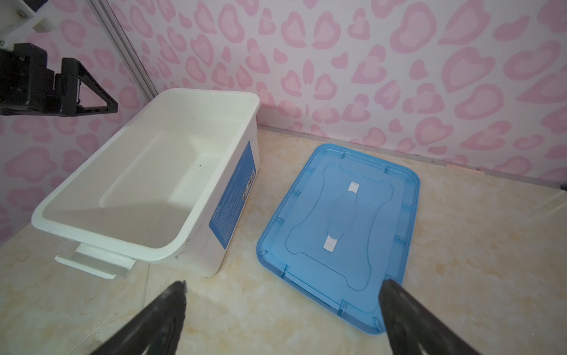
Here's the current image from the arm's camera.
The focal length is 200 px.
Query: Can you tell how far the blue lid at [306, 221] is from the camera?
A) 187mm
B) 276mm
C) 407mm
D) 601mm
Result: C
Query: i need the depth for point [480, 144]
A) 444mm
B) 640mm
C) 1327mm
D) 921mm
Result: A
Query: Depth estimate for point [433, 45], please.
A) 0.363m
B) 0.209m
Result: A
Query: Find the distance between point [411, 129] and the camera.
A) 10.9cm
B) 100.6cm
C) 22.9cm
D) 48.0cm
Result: D
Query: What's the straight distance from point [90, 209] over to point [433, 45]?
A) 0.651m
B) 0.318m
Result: A
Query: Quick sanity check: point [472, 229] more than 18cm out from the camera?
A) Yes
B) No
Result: A
